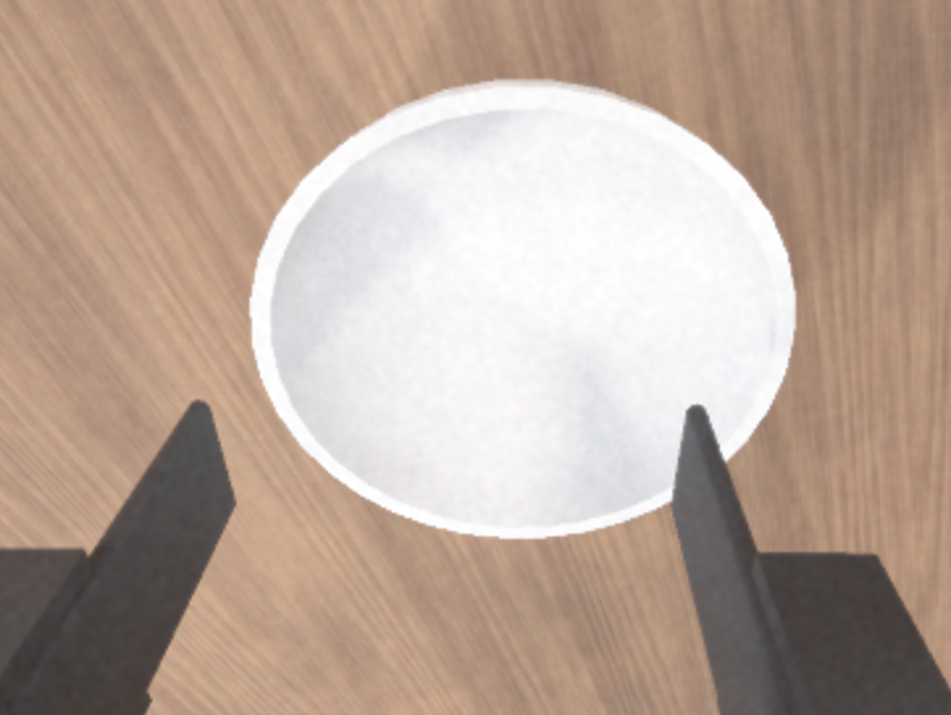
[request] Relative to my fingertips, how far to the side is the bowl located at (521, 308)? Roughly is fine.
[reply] Right by 11 mm
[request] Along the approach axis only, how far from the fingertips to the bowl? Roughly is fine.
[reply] Approx. 55 mm
